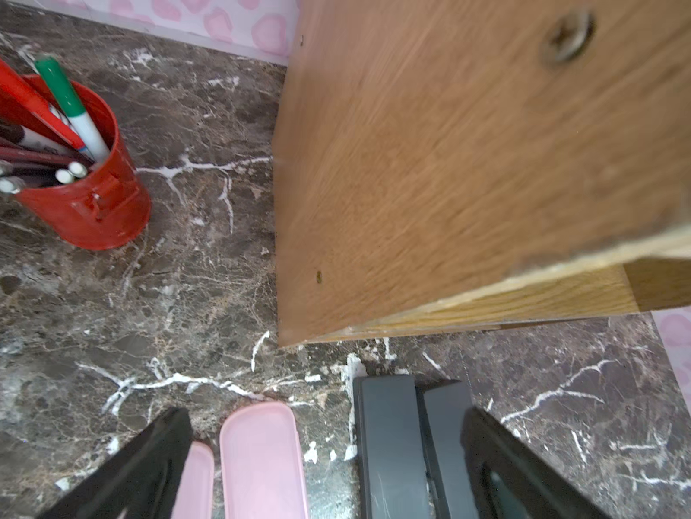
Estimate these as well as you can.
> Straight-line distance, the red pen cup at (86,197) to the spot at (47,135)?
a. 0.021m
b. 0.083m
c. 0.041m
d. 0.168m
b
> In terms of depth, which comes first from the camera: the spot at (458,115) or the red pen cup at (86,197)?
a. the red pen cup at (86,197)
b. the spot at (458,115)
b
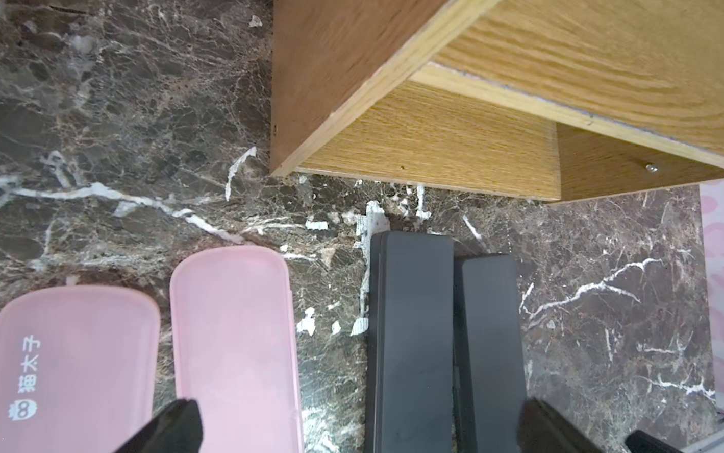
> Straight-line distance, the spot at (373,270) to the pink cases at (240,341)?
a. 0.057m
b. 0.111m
b
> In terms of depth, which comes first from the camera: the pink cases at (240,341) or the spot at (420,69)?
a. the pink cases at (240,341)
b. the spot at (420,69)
b
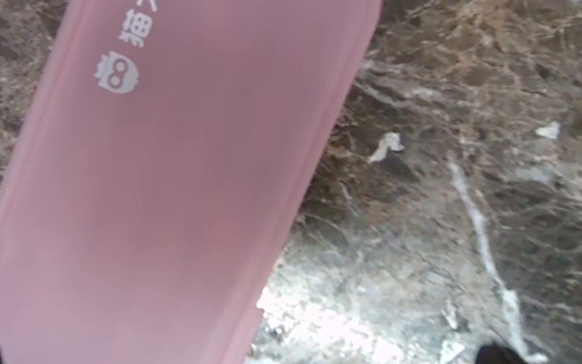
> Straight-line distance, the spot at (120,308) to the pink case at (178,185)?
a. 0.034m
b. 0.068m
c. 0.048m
a
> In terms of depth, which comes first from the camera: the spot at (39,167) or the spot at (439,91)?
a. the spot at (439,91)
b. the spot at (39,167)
b
